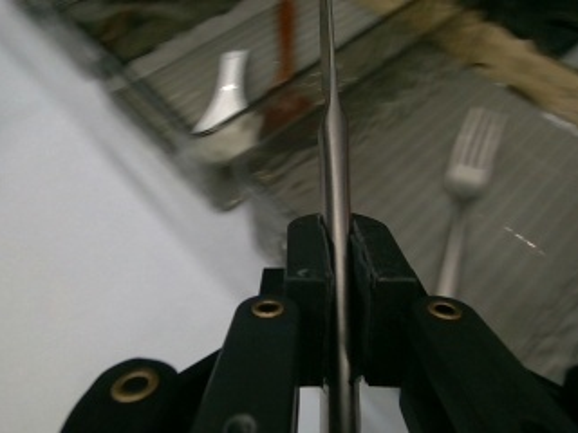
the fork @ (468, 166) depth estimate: 0.272 m
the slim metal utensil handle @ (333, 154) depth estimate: 0.129 m
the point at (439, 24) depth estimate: 0.297 m
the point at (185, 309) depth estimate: 0.226 m
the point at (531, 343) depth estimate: 0.207 m
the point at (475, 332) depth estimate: 0.063 m
